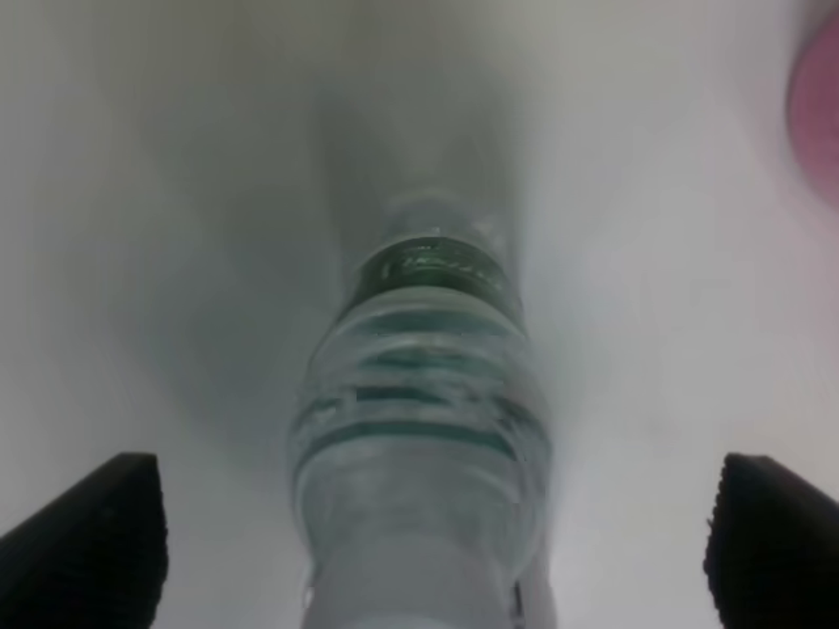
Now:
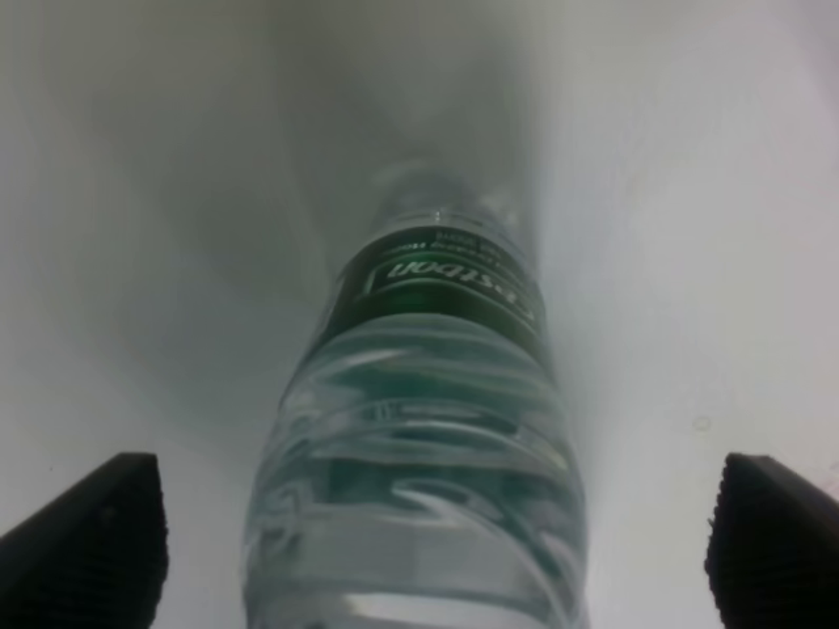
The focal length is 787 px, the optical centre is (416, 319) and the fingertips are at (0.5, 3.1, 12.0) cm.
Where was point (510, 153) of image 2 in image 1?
[498, 187]
